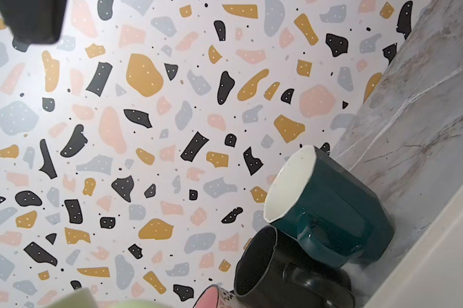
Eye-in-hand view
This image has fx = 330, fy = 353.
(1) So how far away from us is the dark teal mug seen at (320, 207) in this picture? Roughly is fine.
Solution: 29 cm.
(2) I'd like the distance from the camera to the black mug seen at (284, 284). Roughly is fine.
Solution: I'd say 31 cm.
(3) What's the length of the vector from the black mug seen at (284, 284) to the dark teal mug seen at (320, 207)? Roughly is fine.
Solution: Around 8 cm.
